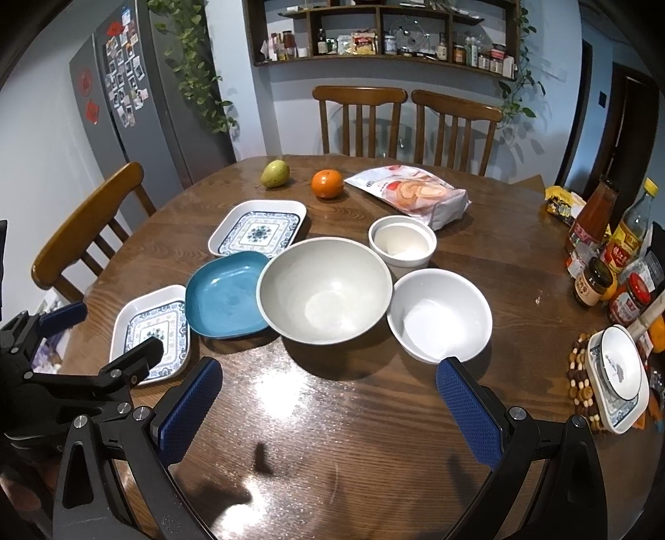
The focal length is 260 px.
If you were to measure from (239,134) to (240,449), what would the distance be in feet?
5.059

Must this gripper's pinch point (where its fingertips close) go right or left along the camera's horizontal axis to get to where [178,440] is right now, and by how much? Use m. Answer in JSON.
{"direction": "left", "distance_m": 0.054}

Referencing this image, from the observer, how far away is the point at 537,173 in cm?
103.0

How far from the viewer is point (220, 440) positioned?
211 millimetres

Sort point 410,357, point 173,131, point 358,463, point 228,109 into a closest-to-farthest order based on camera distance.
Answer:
1. point 358,463
2. point 410,357
3. point 173,131
4. point 228,109

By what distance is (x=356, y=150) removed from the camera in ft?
3.726

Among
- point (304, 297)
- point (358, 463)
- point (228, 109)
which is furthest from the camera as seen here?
point (228, 109)

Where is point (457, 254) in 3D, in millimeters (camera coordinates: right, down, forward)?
(197, -48, 360)

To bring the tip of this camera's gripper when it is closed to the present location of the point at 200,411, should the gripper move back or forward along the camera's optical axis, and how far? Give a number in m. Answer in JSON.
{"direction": "back", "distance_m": 0.044}

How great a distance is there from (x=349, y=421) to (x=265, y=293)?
15.9cm

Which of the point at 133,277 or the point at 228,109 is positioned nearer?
the point at 133,277

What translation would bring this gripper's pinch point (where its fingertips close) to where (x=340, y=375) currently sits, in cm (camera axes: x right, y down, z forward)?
(1.0, 5.9, 12.7)

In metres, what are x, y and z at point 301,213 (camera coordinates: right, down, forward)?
(-0.049, -0.123, 0.428)

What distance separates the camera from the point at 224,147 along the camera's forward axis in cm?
130.3

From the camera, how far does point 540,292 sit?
0.981 feet

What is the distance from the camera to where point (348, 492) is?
177 millimetres

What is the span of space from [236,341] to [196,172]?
126.7cm

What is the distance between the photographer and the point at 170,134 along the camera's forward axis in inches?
35.51

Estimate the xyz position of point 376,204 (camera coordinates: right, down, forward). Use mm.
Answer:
(87, -150, 454)

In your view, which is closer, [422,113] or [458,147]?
[422,113]

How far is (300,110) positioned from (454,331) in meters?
1.461

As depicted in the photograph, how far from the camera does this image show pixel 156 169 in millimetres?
1031

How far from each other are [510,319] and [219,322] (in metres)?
0.380

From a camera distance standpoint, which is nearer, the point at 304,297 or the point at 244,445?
the point at 244,445

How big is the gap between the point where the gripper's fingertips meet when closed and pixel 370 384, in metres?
0.141

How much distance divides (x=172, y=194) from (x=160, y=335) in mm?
1197

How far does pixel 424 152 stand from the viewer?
44.56 inches
